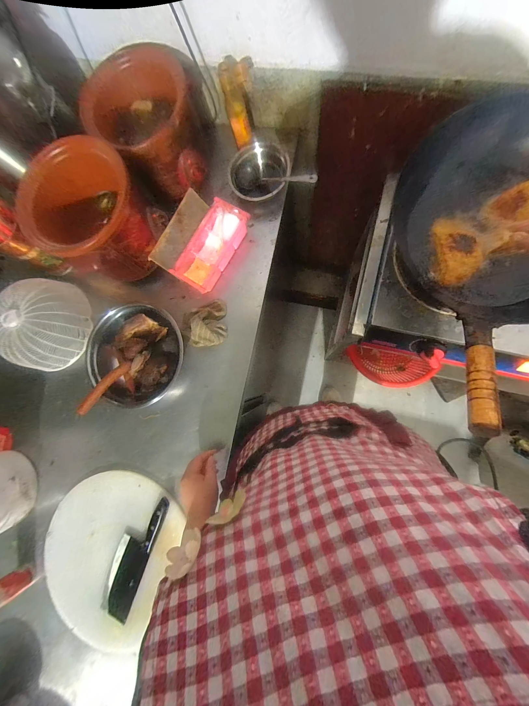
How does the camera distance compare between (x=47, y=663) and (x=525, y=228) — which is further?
(x=47, y=663)

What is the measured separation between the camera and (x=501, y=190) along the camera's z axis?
1.606ft

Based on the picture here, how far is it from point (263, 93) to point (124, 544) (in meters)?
1.10

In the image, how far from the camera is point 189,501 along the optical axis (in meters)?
0.49

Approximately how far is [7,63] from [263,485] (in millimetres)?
869

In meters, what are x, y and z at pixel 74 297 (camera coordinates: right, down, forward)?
(-0.514, -0.151, 0.694)

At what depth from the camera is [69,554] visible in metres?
0.63

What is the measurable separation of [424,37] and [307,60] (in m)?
0.21

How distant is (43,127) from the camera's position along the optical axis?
0.57 m

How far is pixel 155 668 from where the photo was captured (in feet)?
0.51

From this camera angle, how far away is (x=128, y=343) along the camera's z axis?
1.971ft

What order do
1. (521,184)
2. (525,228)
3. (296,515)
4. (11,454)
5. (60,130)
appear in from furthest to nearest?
1. (11,454)
2. (60,130)
3. (521,184)
4. (525,228)
5. (296,515)

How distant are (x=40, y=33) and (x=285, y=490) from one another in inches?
38.38

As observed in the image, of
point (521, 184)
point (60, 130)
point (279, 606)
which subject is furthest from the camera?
point (60, 130)

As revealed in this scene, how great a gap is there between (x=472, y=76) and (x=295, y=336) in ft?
3.32

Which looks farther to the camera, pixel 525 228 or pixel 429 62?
pixel 429 62

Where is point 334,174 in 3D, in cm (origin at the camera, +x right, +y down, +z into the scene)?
(21.0, -53.7, 77.1)

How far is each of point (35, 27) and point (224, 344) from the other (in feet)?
2.48

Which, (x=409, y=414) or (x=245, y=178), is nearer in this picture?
(x=245, y=178)

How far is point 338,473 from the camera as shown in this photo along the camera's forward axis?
0.20m

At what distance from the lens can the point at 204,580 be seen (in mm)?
178

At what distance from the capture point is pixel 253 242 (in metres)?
0.66

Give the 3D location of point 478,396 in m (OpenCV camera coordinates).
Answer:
(0.269, 0.054, 0.324)
